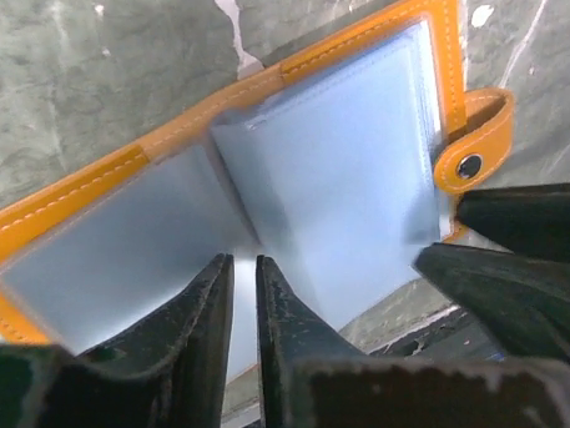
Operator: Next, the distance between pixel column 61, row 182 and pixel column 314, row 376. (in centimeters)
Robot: 10.7 cm or so.
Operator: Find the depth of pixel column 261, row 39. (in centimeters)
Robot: Somewhere near 12.9 cm.
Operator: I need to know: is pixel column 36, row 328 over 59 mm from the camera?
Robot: yes
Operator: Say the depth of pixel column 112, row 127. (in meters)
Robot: The camera is 0.122 m from pixel column 112, row 127.
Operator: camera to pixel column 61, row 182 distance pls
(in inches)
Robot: 4.8 in from the camera.
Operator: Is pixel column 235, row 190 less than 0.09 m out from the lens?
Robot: no
